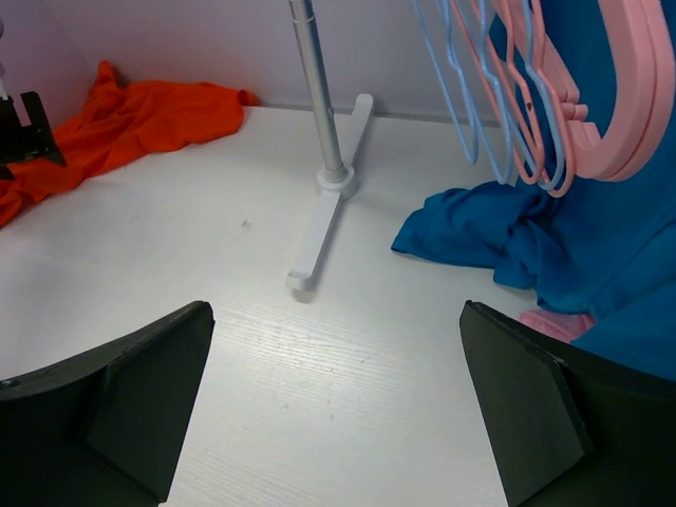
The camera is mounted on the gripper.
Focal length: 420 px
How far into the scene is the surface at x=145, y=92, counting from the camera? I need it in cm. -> 80.9 centimetres
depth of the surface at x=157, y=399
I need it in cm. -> 10.6 centimetres
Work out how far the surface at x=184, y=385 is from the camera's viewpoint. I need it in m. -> 0.124 metres
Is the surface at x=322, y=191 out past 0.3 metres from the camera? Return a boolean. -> true
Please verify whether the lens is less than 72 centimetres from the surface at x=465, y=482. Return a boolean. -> true
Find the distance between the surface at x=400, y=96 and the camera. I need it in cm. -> 68.4 centimetres
